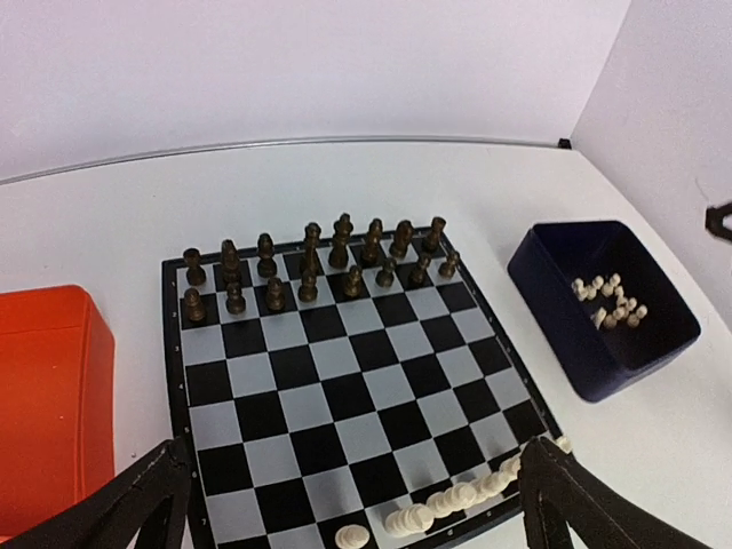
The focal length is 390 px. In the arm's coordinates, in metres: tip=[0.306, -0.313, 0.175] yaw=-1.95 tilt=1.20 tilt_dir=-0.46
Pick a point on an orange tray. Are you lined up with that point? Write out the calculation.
Orange tray: at (57, 342)
Going straight down, the gripper lands at: (306, 522)
Offset right in the picture ≈ -0.221 m
Offset up in the picture ≈ 0.107 m
Picture right, in the arm's axes = (cos(yaw), sin(yaw)) = (cos(-1.95), sin(-1.95)) = (-0.370, -0.929)
Picture up, in the arm's axes = (-sin(yaw), cos(yaw)) = (0.929, -0.370)
Move = offset right * picture right + offset up * picture up = -0.221 * (-0.370, -0.929) + 0.107 * (0.929, -0.370) = (0.181, 0.166) m
New position = tip + move = (0.306, -0.313) + (0.181, 0.166) = (0.487, -0.147) m
Distance to move = sqrt(0.181^2 + 0.166^2) = 0.246 m
Lined up (within 0.02 m)? 0.246 >= 0.02, so no
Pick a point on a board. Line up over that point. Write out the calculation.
Board: at (334, 411)
Going straight down, the gripper lands at: (306, 522)
Offset right in the picture ≈ 0.016 m
Offset up in the picture ≈ 0.079 m
Picture right, in the arm's axes = (cos(yaw), sin(yaw)) = (cos(-1.95), sin(-1.95)) = (-0.370, -0.929)
Picture up, in the arm's axes = (-sin(yaw), cos(yaw)) = (0.929, -0.370)
Move = offset right * picture right + offset up * picture up = 0.016 * (-0.370, -0.929) + 0.079 * (0.929, -0.370) = (0.067, -0.044) m
New position = tip + move = (0.306, -0.313) + (0.067, -0.044) = (0.373, -0.357) m
Distance to move = sqrt(0.067^2 + (-0.044)^2) = 0.080 m
Lined up before the move (within 0.02 m)? 0.080 >= 0.02, so no
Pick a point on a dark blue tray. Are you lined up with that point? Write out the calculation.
Dark blue tray: at (603, 360)
Going straight down, the gripper lands at: (306, 522)
Offset right in the picture ≈ 0.237 m
Offset up in the picture ≈ 0.108 m
Picture right, in the arm's axes = (cos(yaw), sin(yaw)) = (cos(-1.95), sin(-1.95)) = (-0.370, -0.929)
Picture up, in the arm's axes = (-sin(yaw), cos(yaw)) = (0.929, -0.370)
Move = offset right * picture right + offset up * picture up = 0.237 * (-0.370, -0.929) + 0.108 * (0.929, -0.370) = (0.013, -0.260) m
New position = tip + move = (0.306, -0.313) + (0.013, -0.260) = (0.319, -0.573) m
Distance to move = sqrt(0.013^2 + (-0.260)^2) = 0.260 m
Lined up (within 0.02 m)? 0.260 >= 0.02, so no
